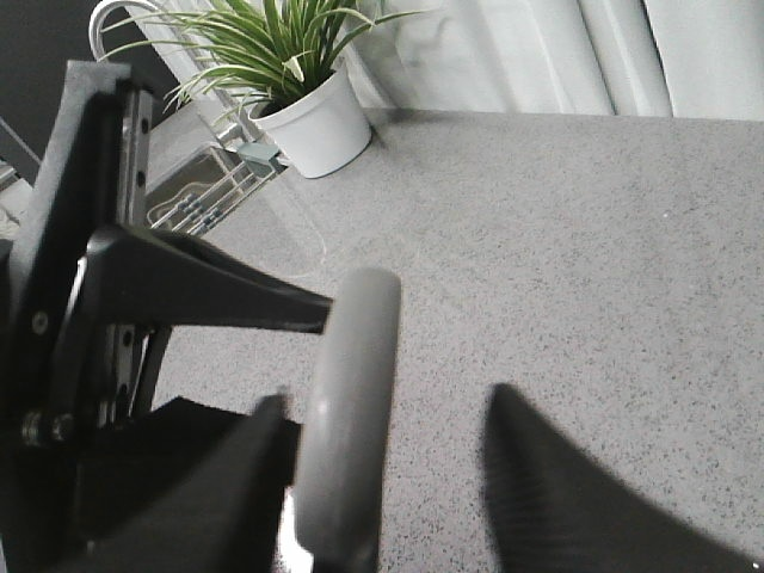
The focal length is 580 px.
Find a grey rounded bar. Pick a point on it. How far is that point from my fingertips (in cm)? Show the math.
Where the fingertips would meet: pixel (390, 432), depth ≈ 11.7 cm
Grey rounded bar: pixel (340, 418), depth ≈ 7.7 cm
Ahead = object depth − fingertip depth = 7.7 − 11.7 = -4.0 cm
Right of the fingertips ≈ -0.7 cm
Down from the fingertips ≈ -1.3 cm
Total distance = √(ahead² + right² + down²) = √((-4.0)² + (-0.7)² + (-1.3)²) = 4.3 cm
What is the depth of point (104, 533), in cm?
16.0
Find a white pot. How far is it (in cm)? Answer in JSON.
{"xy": [313, 119], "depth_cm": 93.5}
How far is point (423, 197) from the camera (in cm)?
78.2
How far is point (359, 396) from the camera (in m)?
0.079
